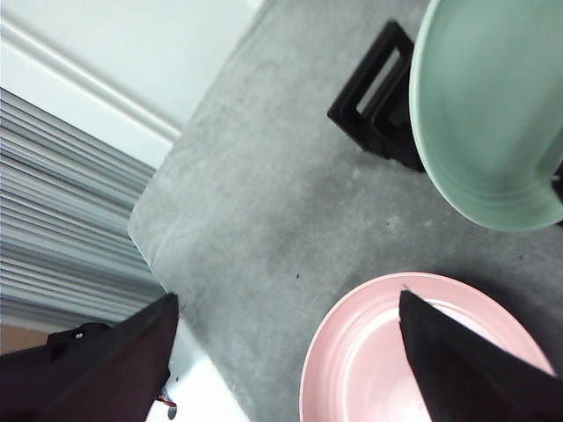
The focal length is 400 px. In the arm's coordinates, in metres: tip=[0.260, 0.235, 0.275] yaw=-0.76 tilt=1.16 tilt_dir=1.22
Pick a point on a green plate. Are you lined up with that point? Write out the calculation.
Green plate: at (493, 115)
Where the gripper would land if lowered straight down: (527, 412)
Gap right in the picture ≈ 0.061 m, ignoring height (the point only appears left of the landing spot because of the viewpoint)
Gap up in the picture ≈ 0.158 m
Picture right, in the arm's axes = (cos(yaw), sin(yaw)) = (cos(-0.76), sin(-0.76)) = (0.725, -0.689)
Picture up, in the arm's axes = (-sin(yaw), cos(yaw)) = (0.689, 0.725)
Move = gap right · picture right + gap up · picture up = 0.061 · (0.725, -0.689) + 0.158 · (0.689, 0.725) = (0.153, 0.073) m
Target = tip + move = (0.260, 0.235) + (0.153, 0.073) = (0.413, 0.308) m
Length of the move = √(0.153² + 0.073²) = 0.170 m
Lined up (within 0.02 m)? 0.170 ≥ 0.02, so no
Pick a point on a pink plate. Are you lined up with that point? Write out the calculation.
Pink plate: at (376, 369)
Where the gripper would land if lowered straight down: (527, 412)
Gap right in the picture ≈ -0.106 m
Gap up in the picture ≈ 0.043 m
Picture right, in the arm's axes = (cos(yaw), sin(yaw)) = (cos(-0.76), sin(-0.76)) = (0.725, -0.689)
Picture up, in the arm's axes = (-sin(yaw), cos(yaw)) = (0.689, 0.725)
Move = gap right · picture right + gap up · picture up = -0.106 · (0.725, -0.689) + 0.043 · (0.689, 0.725) = (-0.047, 0.104) m
Target = tip + move = (0.260, 0.235) + (-0.047, 0.104) = (0.213, 0.339) m
Length of the move = √((-0.047)² + 0.104²) = 0.114 m
Lined up (within 0.02 m)? 0.114 ≥ 0.02, so no
